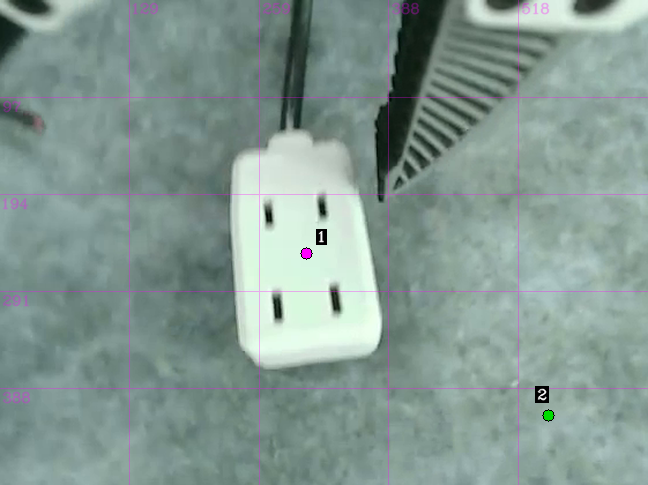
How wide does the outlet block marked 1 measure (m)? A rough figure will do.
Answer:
0.03 m.
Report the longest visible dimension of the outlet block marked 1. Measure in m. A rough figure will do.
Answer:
0.05 m.
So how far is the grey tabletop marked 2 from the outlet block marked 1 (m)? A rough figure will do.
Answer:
0.06 m.
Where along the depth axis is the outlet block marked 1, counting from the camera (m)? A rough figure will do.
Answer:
0.10 m.
